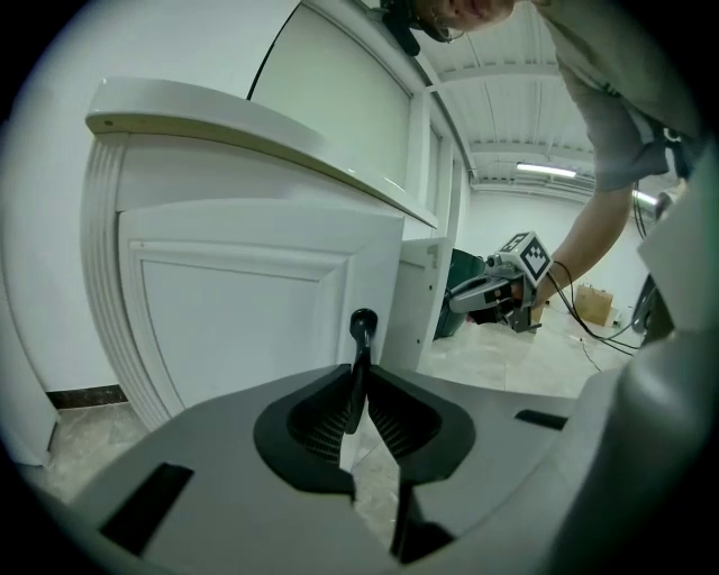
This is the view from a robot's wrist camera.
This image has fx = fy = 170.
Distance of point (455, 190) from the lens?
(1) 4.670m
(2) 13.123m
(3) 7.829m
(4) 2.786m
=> 4
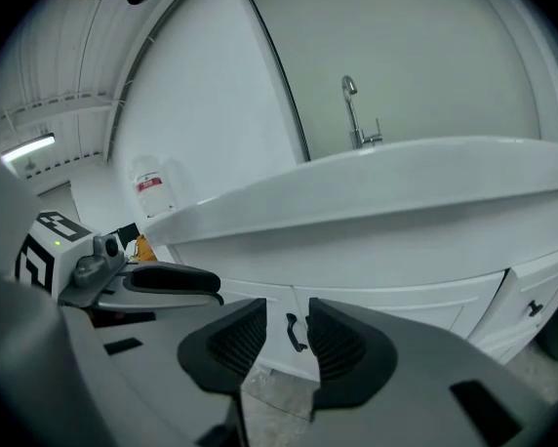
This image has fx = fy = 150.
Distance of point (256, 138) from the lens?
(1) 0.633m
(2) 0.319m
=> 1
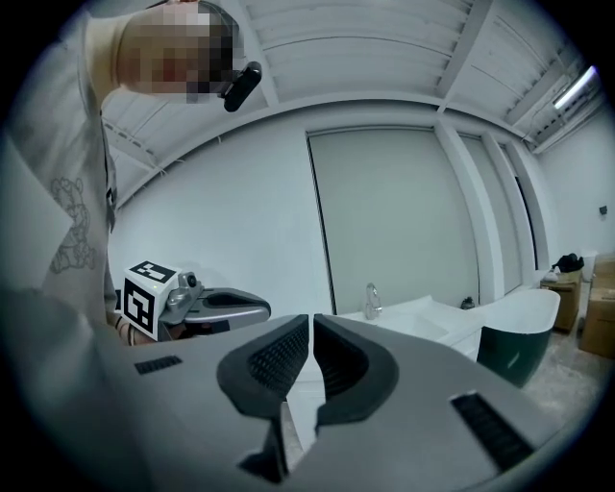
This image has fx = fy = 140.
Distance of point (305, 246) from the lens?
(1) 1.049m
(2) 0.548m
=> 1
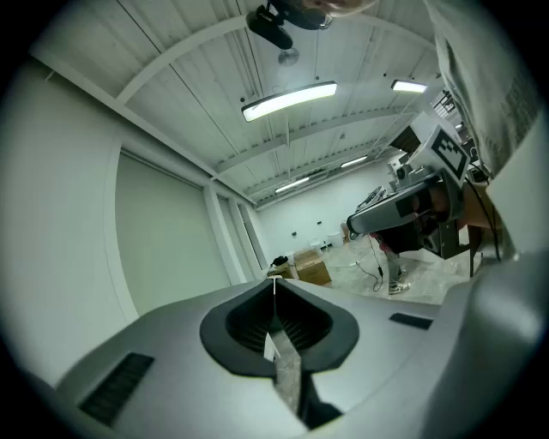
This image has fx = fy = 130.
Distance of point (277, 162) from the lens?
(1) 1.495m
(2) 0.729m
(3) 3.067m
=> 3
